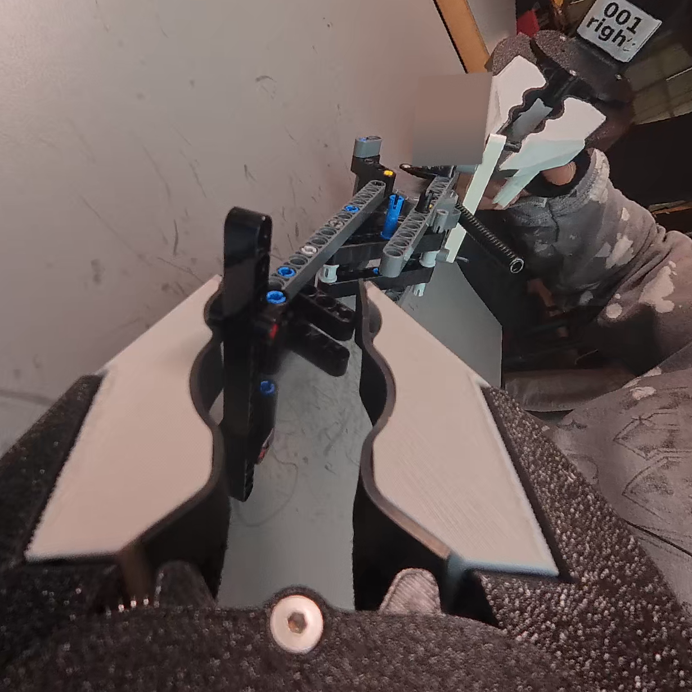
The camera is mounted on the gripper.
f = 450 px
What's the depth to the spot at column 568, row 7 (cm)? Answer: Roughly 369.4 centimeters from the viewpoint.
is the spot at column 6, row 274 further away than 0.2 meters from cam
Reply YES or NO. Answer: NO
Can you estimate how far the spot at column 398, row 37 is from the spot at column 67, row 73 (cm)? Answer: Approximately 38.9 centimeters.
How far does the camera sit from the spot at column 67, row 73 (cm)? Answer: Close to 13.6 centimeters.
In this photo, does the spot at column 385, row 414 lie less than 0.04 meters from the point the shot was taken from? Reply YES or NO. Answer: NO
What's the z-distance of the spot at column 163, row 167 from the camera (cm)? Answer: 16.2 centimeters or so.
